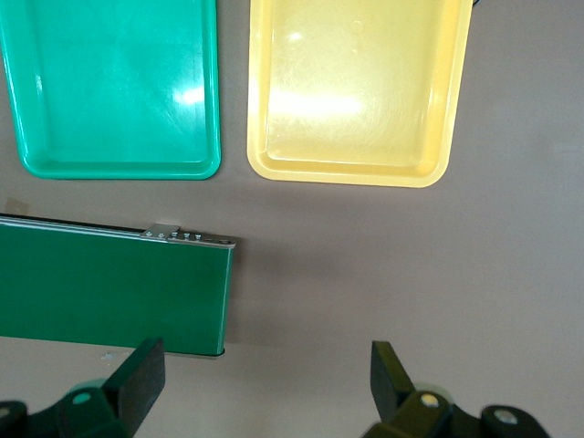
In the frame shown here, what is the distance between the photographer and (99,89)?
0.451 metres

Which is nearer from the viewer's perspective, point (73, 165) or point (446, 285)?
point (73, 165)

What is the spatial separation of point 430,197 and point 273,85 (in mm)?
266

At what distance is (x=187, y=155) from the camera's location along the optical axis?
473mm

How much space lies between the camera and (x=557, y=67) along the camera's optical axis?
46.8 centimetres

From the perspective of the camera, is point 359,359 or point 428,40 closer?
point 428,40

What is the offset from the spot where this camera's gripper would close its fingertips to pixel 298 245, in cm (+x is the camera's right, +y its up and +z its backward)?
(1.7, 2.5, -34.4)

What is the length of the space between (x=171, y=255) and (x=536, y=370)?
0.601 m

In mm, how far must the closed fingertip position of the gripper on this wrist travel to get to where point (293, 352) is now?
409

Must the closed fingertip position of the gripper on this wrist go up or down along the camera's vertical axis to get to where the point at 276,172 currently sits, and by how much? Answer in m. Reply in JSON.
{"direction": "up", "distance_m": 0.122}

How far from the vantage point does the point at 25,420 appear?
0.333 ft

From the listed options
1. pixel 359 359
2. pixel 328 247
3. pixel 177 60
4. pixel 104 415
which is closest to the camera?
pixel 104 415

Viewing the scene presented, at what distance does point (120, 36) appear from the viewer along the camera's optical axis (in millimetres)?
438

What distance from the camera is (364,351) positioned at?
1.809 ft

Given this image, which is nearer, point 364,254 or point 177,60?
point 177,60

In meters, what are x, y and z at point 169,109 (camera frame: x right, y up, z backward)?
(-0.164, 0.145, -0.460)

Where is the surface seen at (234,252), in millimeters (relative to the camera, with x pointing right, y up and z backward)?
(-85, -45, -507)

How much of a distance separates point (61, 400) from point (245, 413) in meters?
0.531

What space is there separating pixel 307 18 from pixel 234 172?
8.49 inches

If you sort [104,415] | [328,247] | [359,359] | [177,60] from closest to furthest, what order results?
[104,415], [177,60], [328,247], [359,359]

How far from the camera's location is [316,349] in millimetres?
547

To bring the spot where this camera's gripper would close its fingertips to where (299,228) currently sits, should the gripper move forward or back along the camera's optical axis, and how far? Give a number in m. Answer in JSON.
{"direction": "forward", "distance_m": 0.339}

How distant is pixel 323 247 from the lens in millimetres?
510

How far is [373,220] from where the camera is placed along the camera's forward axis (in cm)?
50.4

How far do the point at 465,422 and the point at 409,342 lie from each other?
0.486 m

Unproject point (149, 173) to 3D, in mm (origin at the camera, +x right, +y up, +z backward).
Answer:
(-188, 60, -455)

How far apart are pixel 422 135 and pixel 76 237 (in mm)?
462
